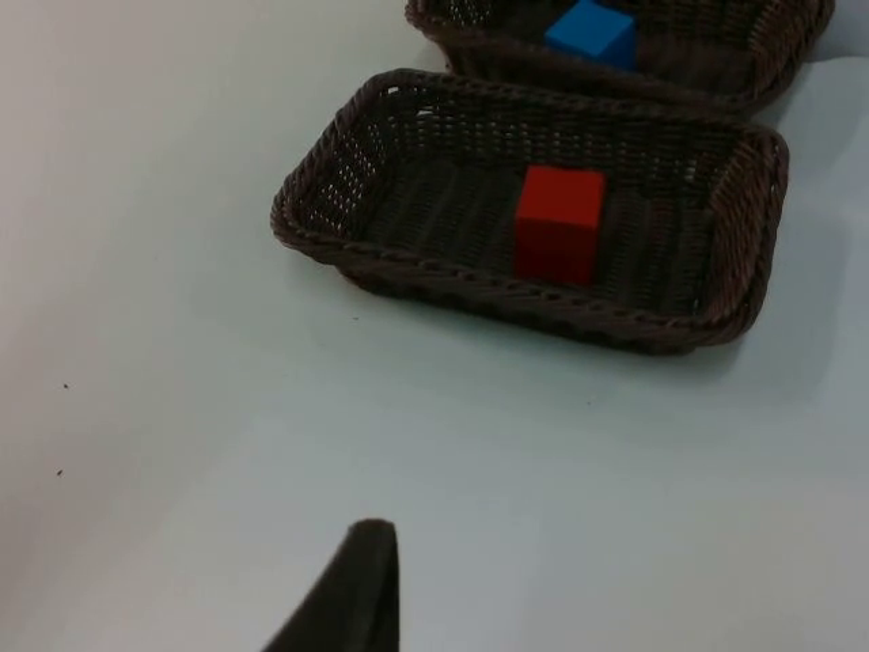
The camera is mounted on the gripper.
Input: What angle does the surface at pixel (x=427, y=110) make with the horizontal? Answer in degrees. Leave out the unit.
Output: 68
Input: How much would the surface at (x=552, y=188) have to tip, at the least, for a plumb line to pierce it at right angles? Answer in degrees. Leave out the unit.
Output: 1
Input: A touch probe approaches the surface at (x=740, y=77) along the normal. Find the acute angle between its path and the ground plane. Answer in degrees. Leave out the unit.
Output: 87
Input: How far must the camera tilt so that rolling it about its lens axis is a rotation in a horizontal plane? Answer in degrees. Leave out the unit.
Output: 42
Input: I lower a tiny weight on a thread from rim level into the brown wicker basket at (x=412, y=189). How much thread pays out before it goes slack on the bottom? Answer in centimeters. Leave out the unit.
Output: 5.0
